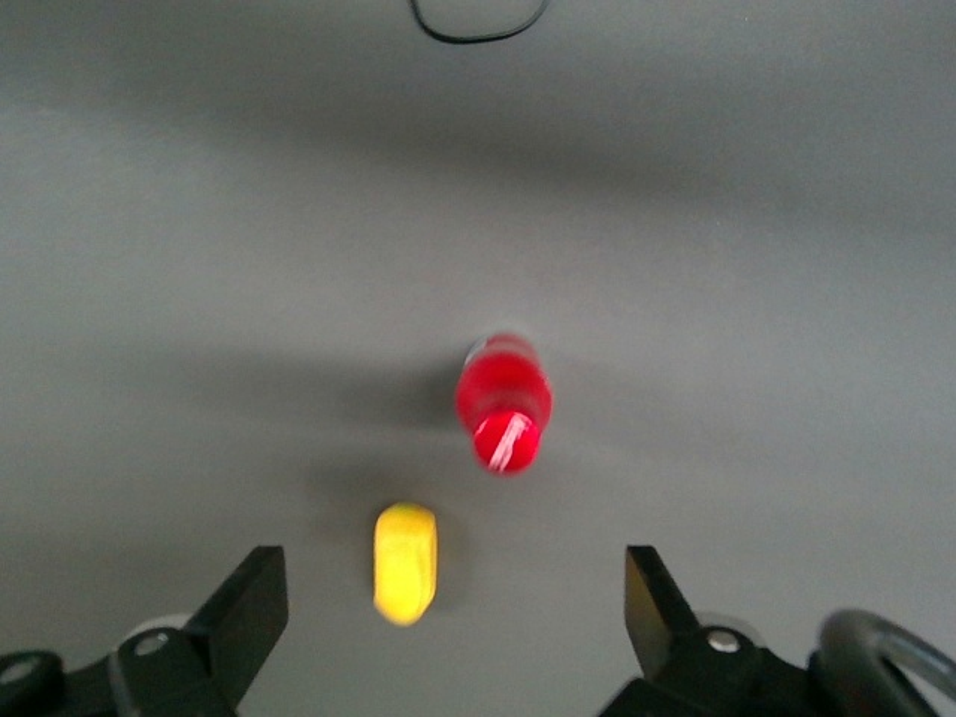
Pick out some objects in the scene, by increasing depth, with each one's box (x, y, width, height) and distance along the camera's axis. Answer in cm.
red bottle: [456, 333, 97, 142]; 25.2 cm
yellow block: [373, 503, 65, 123]; 38.5 cm

